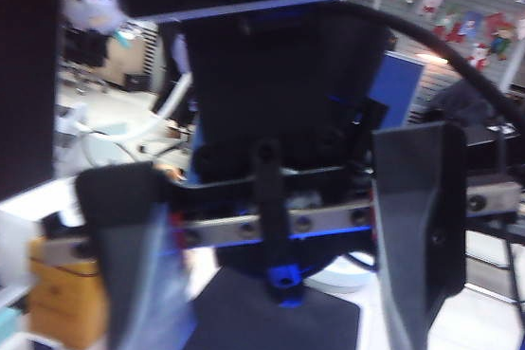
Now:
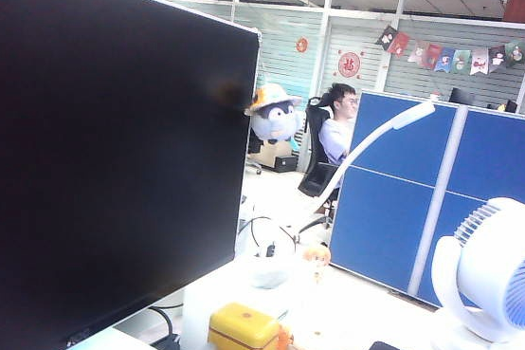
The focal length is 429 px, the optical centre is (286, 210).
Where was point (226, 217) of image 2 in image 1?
[40, 127]
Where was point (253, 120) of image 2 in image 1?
[64, 3]
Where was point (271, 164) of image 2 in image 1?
[118, 81]
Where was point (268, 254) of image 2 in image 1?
hidden
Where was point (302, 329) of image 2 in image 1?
hidden
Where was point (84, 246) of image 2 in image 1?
out of view
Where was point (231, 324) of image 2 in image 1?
hidden
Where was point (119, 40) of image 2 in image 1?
out of view
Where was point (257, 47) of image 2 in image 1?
out of view
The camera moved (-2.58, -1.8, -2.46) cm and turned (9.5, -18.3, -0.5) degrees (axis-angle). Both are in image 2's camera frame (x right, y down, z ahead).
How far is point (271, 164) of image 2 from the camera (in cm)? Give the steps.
In image 1: (118, 81)
Lens distortion: small
Without the rotation = (118, 81) rotated by (-9.5, 18.3, 0.5) degrees = (267, 161)
Disparity in x = 267 - 271 = -4 px, too small to triangulate
Estimated depth ≈ 538.3 cm
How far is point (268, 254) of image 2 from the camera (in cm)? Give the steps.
In image 1: hidden, so can't triangulate
Estimated depth ≈ 83.8 cm
